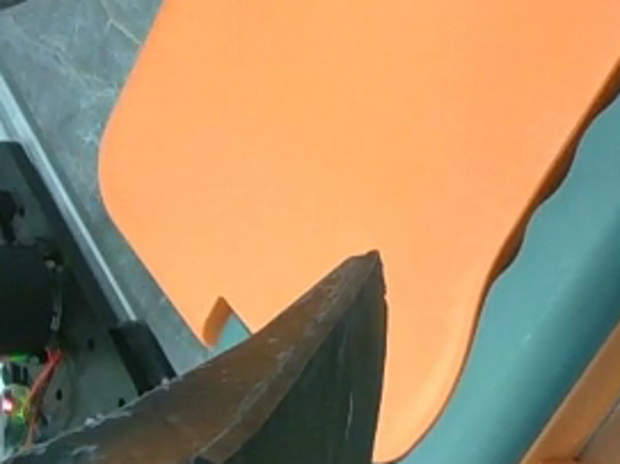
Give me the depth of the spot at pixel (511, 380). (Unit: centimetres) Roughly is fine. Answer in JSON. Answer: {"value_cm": 19}
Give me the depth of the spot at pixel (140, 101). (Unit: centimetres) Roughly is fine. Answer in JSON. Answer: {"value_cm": 27}
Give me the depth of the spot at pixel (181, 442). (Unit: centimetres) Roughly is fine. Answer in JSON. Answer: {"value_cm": 8}
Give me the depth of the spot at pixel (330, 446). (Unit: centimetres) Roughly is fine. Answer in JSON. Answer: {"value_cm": 11}
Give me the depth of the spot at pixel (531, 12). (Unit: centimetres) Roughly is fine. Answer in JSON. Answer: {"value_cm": 18}
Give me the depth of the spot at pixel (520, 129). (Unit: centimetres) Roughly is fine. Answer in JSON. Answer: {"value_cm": 18}
